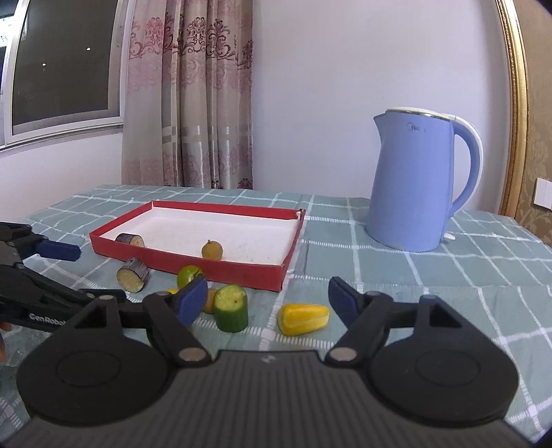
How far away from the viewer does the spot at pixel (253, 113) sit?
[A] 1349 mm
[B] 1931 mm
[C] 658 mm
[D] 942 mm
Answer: [A]
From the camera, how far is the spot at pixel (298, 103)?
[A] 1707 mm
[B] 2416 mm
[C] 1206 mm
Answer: [C]
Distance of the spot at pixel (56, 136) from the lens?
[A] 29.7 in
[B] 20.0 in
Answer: [A]
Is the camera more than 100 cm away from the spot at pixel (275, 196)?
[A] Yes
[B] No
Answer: [B]
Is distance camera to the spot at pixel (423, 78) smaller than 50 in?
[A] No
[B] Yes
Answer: [B]
